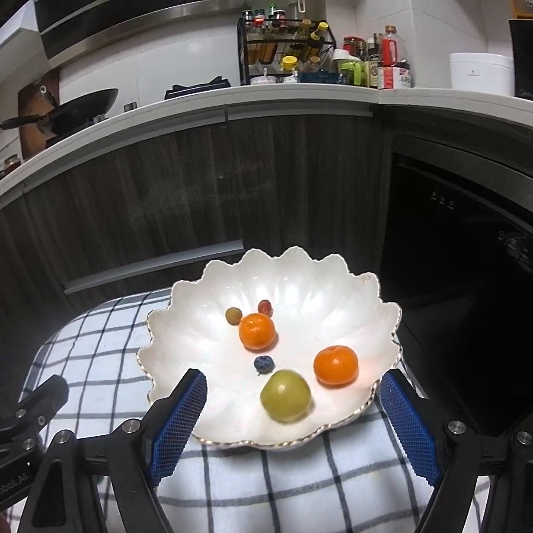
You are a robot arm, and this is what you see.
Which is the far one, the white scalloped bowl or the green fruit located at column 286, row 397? The white scalloped bowl is farther.
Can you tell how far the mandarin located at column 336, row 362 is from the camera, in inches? 10.1 inches, roughly.
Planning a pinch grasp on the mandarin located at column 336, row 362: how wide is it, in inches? The mandarin located at column 336, row 362: about 1.8 inches.
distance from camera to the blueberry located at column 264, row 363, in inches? 11.4 inches, roughly.
